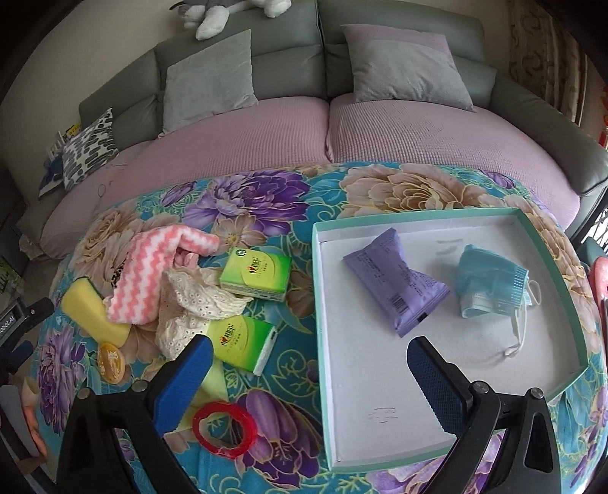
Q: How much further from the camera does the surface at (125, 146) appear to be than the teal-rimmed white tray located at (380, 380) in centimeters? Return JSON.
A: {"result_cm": 60.6}
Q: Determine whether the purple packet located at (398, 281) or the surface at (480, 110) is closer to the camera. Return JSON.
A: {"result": "purple packet located at (398, 281)"}
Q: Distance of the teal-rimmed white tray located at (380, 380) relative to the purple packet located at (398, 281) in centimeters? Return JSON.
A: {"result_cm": 8.5}
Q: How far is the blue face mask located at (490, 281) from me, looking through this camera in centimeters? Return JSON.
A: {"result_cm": 16.3}
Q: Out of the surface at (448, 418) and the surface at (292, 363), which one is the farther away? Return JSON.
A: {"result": "surface at (292, 363)"}
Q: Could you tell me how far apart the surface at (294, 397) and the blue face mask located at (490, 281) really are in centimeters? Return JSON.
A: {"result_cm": 19.9}
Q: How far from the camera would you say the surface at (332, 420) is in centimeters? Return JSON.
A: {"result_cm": 15.5}
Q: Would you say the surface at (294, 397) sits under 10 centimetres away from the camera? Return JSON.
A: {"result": false}
